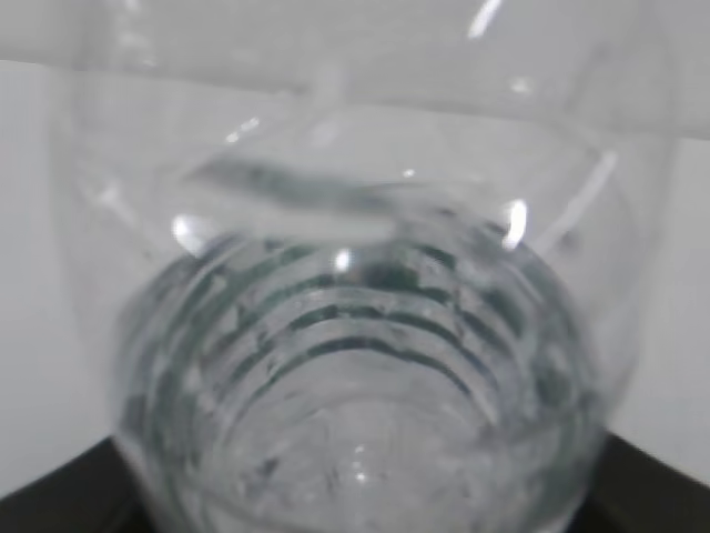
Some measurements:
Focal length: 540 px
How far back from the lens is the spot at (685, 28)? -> 382 mm from the camera.
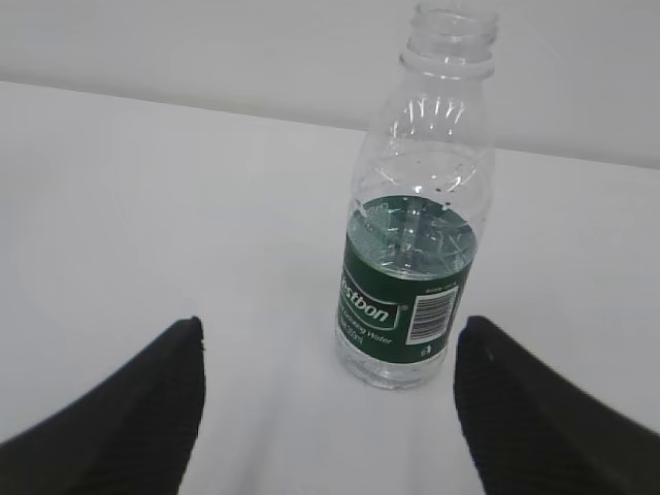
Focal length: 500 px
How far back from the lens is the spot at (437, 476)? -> 220 mm from the camera.
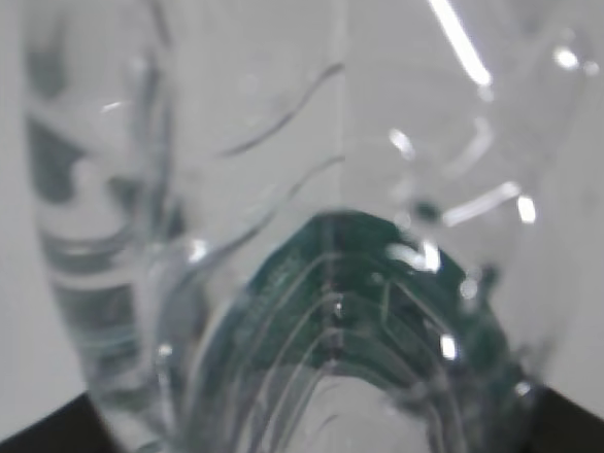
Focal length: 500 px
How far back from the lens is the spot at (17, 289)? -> 293 mm from the camera.
